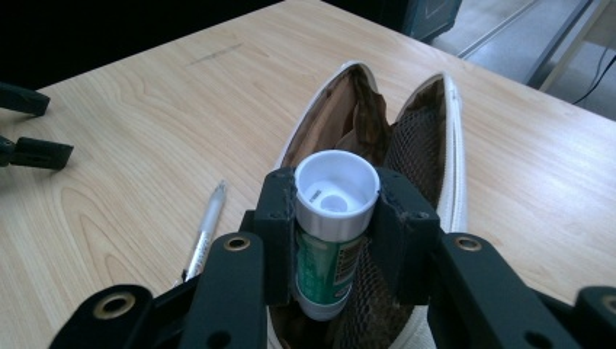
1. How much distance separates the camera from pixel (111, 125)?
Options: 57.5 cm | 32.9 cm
32.9 cm
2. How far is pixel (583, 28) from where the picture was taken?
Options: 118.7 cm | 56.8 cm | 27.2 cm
118.7 cm
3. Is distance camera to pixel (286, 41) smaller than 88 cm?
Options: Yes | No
Yes
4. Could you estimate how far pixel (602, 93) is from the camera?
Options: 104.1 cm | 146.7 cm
146.7 cm
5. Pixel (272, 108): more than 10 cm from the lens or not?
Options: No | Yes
Yes
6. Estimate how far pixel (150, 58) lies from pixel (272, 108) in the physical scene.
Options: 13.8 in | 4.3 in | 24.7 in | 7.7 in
7.7 in
